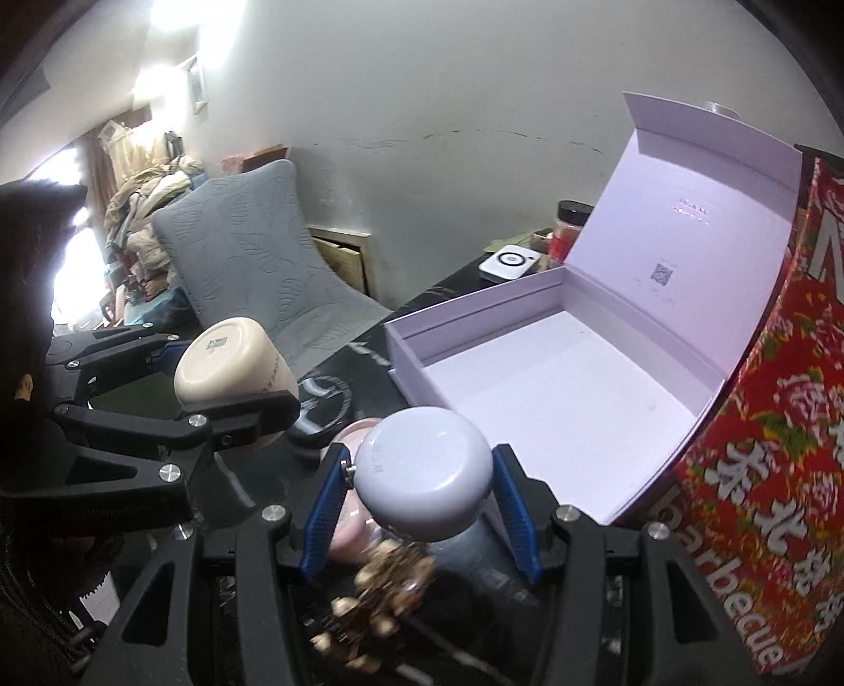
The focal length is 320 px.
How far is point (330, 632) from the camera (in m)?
0.122
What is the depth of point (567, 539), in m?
0.067
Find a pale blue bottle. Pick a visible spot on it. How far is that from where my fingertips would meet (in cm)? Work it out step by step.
Where the fingertips would meet: at (421, 455), depth ≈ 12.9 cm
Pale blue bottle: at (425, 470), depth ≈ 9.8 cm
Ahead = object depth − fingertip depth = 9.8 − 12.9 = -3.1 cm
Right of the fingertips ≈ 0.1 cm
Down from the fingertips ≈ -0.4 cm
Total distance = √(ahead² + right² + down²) = √((-3.1)² + 0.1² + (-0.4)²) = 3.1 cm
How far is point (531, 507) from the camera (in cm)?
7.9
